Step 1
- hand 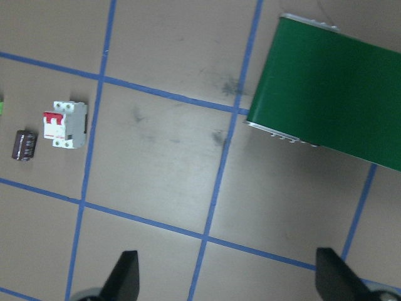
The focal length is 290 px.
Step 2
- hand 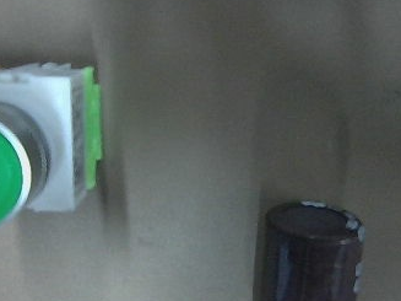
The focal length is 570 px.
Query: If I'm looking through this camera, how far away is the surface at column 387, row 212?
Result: 185 millimeters
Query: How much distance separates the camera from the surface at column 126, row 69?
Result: 178 millimeters
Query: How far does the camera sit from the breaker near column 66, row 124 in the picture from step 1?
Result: 473 millimeters
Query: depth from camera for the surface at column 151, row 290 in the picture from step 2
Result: 196 millimeters
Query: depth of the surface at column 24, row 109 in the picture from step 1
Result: 534 millimeters
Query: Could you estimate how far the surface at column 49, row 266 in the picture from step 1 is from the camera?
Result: 575 millimeters
